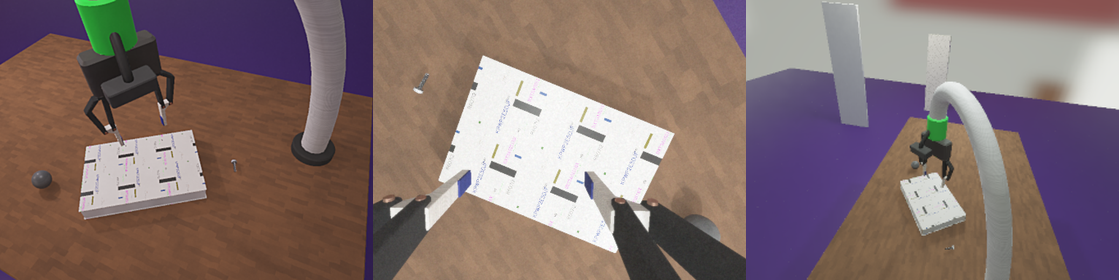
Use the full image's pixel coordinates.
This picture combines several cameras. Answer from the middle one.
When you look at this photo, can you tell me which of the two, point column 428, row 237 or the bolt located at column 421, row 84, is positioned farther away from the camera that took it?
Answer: point column 428, row 237
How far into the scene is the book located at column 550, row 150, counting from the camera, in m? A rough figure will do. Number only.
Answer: 0.24
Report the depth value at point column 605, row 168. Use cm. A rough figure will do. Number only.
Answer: 25
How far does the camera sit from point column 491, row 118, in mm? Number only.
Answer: 228
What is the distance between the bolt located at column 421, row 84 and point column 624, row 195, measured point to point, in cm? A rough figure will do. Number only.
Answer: 30
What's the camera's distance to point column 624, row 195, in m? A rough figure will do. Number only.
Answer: 0.26
